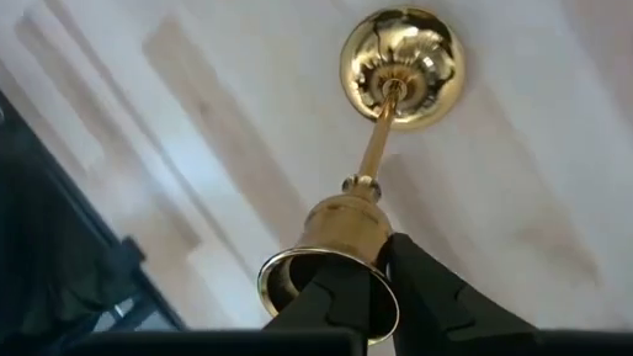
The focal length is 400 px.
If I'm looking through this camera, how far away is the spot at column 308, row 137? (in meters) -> around 0.253 m
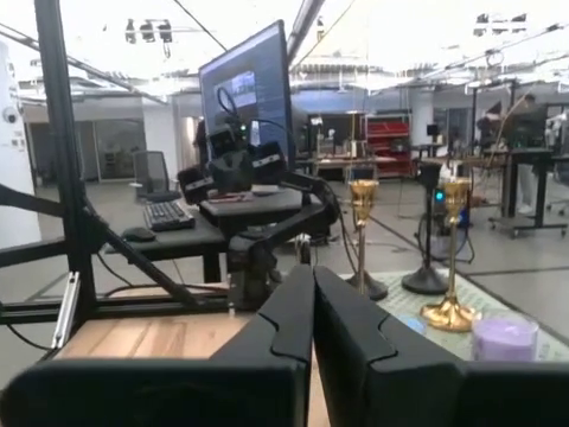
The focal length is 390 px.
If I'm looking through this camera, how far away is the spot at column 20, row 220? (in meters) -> around 3.214 m
